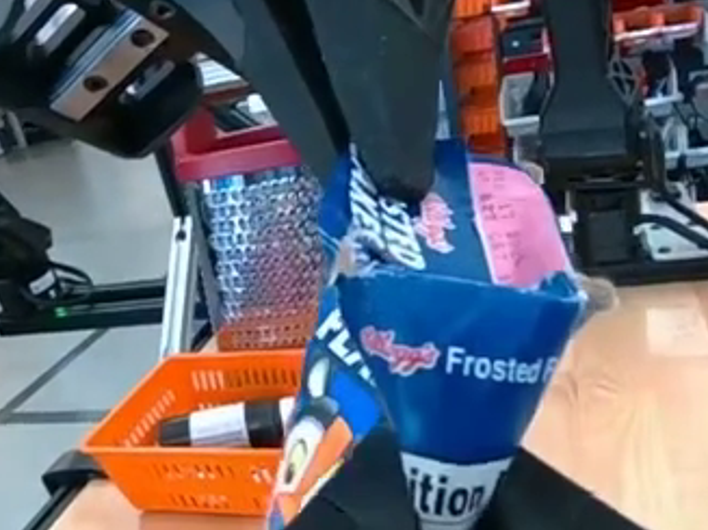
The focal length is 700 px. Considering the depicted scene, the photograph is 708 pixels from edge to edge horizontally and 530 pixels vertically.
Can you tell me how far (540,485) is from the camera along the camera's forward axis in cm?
7.5

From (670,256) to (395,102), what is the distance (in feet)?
1.706

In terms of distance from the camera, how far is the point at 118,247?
3.867 metres

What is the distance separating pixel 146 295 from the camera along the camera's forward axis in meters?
0.760

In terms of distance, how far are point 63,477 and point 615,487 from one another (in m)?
0.362

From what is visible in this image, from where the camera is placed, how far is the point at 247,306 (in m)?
0.485

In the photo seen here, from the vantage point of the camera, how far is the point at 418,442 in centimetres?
7.7

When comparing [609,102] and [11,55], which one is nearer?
[11,55]

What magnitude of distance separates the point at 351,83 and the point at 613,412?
1.204 ft

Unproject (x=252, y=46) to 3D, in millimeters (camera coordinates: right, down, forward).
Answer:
(-19, -41, 135)

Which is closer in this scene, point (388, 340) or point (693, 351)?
point (388, 340)

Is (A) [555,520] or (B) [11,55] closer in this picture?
(A) [555,520]

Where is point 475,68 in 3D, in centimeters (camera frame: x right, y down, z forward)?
(42.7, -69.0, 251.5)

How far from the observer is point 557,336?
0.247ft

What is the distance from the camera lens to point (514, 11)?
2.319m

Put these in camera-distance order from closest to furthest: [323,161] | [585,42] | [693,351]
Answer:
[323,161]
[693,351]
[585,42]

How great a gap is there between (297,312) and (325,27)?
36.0 centimetres

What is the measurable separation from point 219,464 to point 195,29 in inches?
10.97

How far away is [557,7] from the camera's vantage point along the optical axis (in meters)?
0.507

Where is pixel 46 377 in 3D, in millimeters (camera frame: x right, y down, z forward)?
(-1228, 451, 2759)

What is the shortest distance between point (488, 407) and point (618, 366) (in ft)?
1.425

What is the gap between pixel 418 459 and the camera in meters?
0.078

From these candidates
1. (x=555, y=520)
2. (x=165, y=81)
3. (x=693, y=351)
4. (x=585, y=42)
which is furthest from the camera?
(x=585, y=42)
